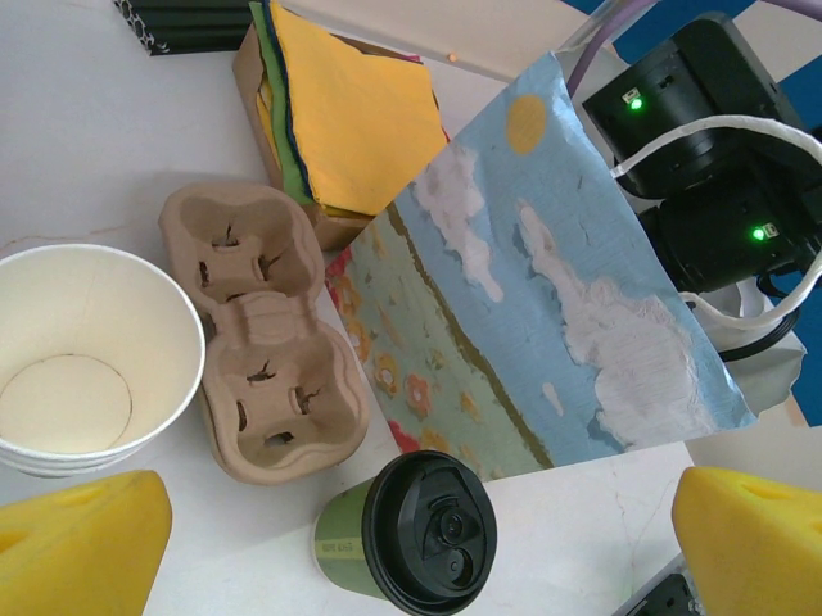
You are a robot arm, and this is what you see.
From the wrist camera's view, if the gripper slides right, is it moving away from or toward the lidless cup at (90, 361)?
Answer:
away from
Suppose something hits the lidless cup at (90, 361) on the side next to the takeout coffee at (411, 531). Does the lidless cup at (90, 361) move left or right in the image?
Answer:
left
